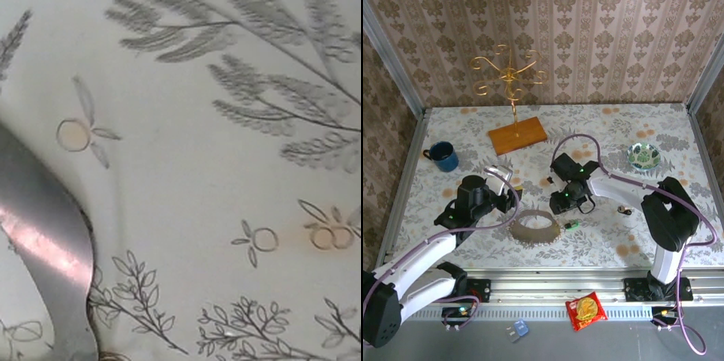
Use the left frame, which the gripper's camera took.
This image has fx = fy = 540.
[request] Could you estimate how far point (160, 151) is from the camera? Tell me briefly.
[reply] It's 5.0 inches away.
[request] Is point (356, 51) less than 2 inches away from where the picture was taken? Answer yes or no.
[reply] No.
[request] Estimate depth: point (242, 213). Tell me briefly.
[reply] Around 4.9 inches.
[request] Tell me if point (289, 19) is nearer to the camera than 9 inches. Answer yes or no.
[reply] Yes.
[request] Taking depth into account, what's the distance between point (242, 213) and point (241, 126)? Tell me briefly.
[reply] Around 0.8 inches.
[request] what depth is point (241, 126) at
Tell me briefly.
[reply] The depth is 4.8 inches.
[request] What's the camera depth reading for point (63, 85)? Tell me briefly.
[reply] About 5.0 inches.
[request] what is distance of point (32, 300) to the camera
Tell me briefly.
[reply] It's roughly 5.5 inches from the lens.
